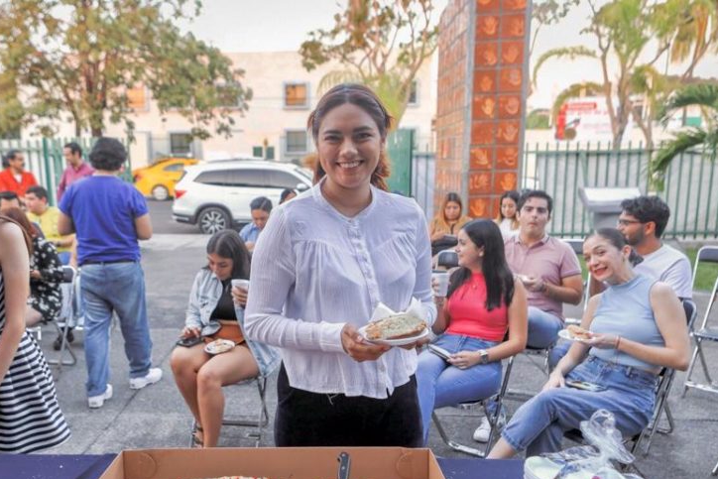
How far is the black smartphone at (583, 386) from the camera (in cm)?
325.4
